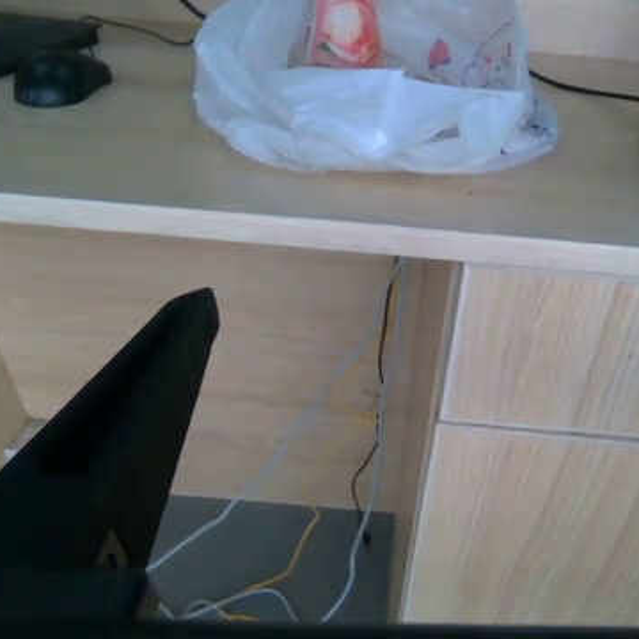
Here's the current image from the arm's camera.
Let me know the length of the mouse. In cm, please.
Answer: 7.0 cm
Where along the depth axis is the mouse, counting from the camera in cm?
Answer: 43.0 cm
